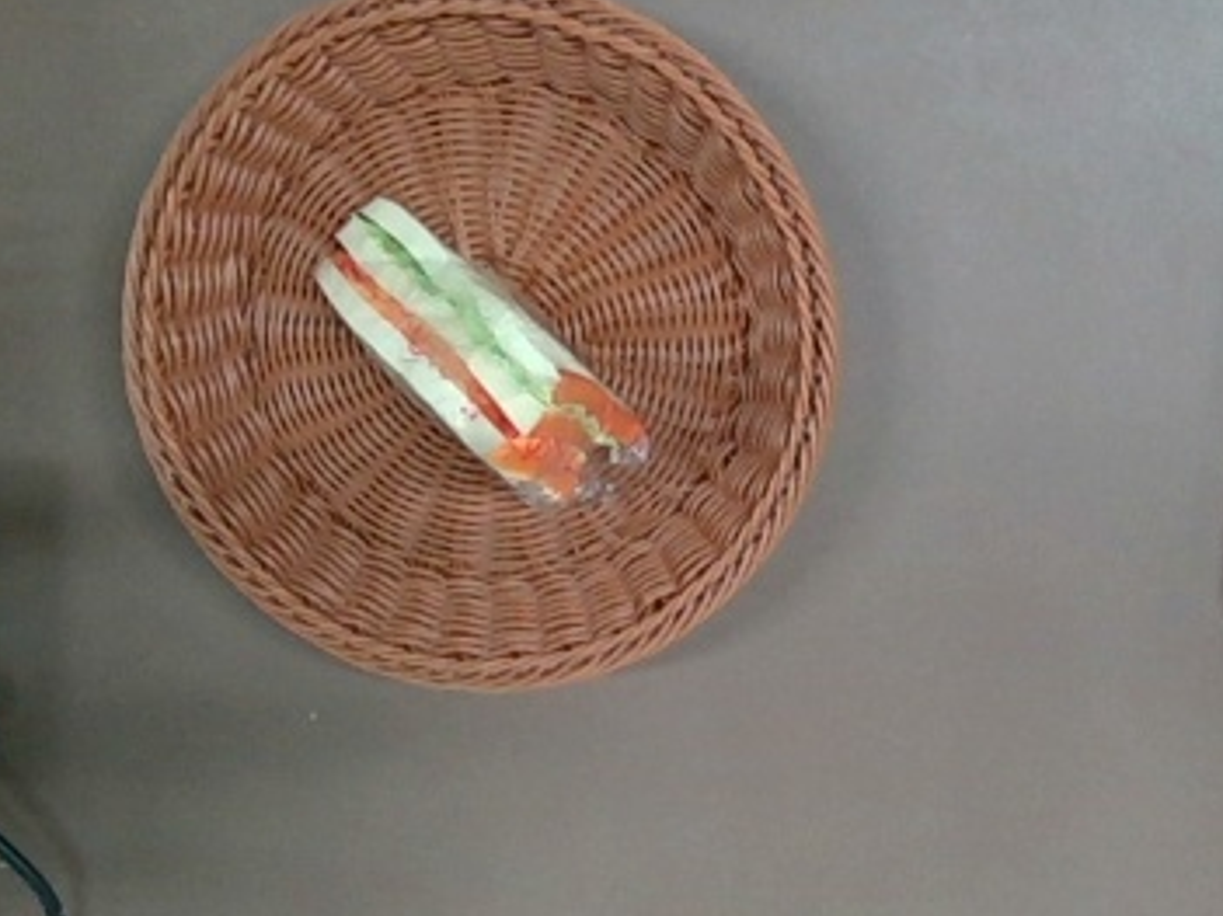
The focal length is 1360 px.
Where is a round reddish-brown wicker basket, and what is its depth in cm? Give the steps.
Position in the image: (290, 552)
Opposite edges: (123, 332), (834, 332)
Size in pixels = 834 - 123 = 711 px
True size: about 29.1 cm
Depth = focal length * true size / size in pixels = 1360 * 29.1 / 711 = 55.7 cm
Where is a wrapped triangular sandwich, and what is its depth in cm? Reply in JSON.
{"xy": [482, 360], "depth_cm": 50.4}
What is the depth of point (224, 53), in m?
0.58
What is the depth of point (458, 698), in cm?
64.2
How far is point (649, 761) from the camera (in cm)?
65.3
